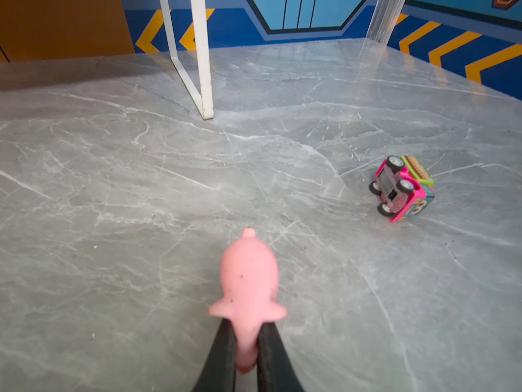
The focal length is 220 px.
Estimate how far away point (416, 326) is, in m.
0.123
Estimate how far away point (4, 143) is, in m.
0.213
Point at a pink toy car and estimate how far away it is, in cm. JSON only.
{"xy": [402, 184], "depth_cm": 15.6}
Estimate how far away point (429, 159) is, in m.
0.224
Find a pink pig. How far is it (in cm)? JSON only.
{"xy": [247, 305], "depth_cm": 8.0}
